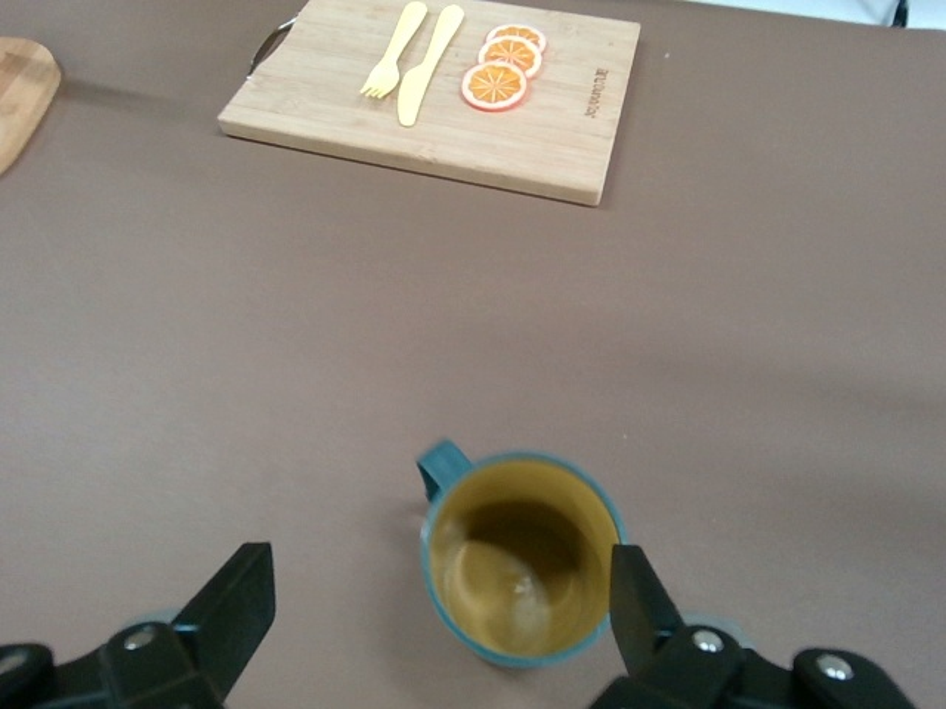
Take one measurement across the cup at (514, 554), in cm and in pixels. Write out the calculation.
True size: about 8.7 cm
Opposite edges: (501, 665), (528, 451)
Size in the image = sqrt((528 - 501)^2 + (665 - 451)^2) = 216 px
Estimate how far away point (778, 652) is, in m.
0.291
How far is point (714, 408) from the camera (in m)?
0.361
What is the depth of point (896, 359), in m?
0.378
